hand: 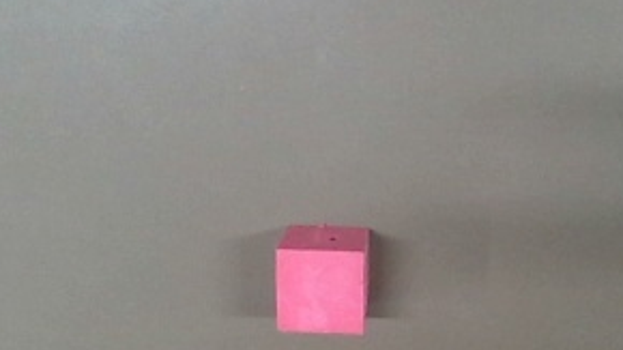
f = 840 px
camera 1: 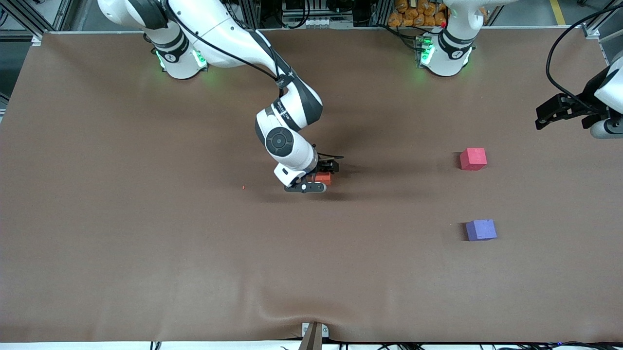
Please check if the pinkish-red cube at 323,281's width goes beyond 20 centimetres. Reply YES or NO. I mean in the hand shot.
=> NO
